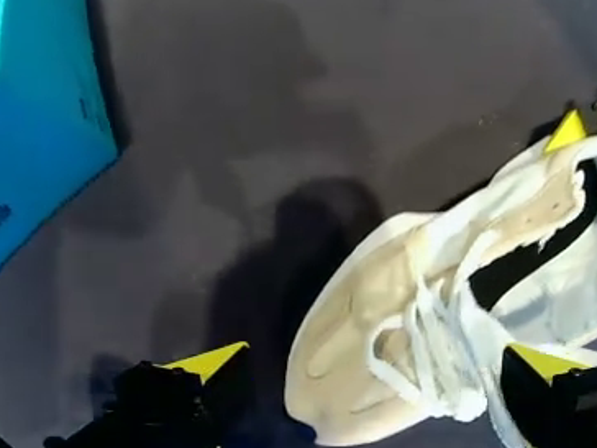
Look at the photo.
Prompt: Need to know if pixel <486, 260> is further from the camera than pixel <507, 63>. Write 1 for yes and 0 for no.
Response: 0

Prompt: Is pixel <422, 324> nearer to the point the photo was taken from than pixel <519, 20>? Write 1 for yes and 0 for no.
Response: 1

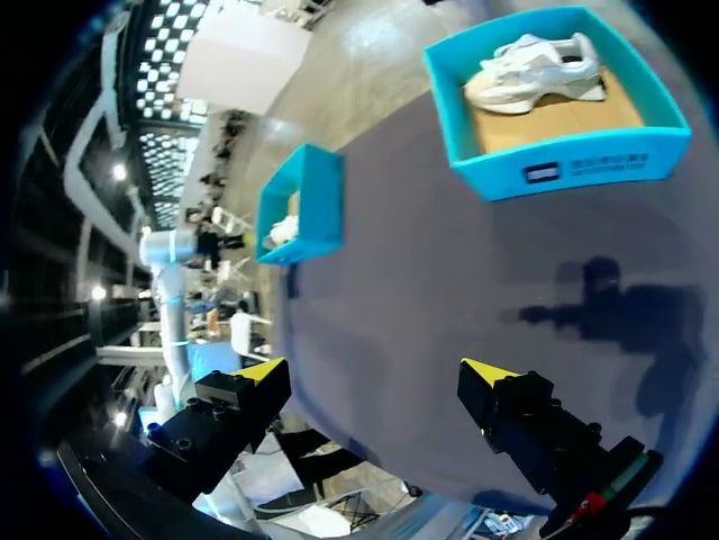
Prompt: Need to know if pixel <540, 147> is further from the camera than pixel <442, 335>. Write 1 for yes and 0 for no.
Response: 0

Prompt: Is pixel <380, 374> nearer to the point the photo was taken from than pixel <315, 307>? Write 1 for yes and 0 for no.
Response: 1

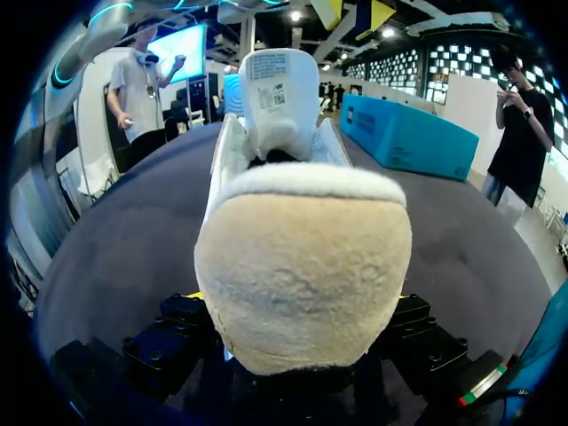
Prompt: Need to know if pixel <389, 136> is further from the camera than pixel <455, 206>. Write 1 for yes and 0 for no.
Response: 1

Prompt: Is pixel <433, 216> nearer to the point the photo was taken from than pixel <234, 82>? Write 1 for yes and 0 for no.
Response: 1

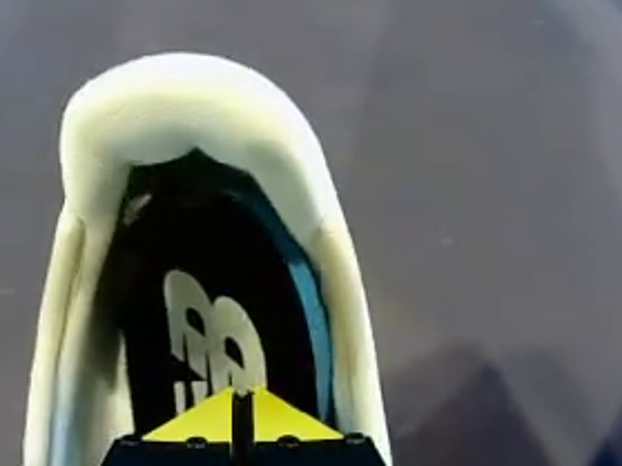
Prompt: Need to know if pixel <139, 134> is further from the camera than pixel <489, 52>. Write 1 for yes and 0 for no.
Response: 0

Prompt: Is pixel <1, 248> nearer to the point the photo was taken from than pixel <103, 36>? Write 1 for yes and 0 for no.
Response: 1

